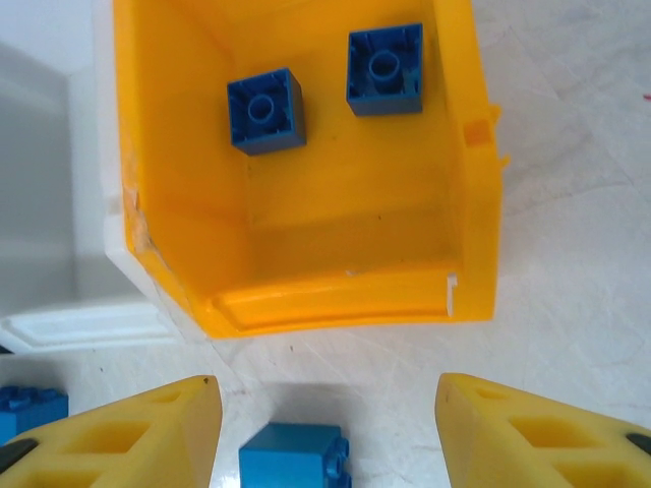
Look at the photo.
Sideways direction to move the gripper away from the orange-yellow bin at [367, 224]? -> left
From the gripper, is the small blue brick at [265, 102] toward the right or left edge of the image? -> left
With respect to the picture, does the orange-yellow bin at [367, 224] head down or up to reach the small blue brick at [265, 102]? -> up
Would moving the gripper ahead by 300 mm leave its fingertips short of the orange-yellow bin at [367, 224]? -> no
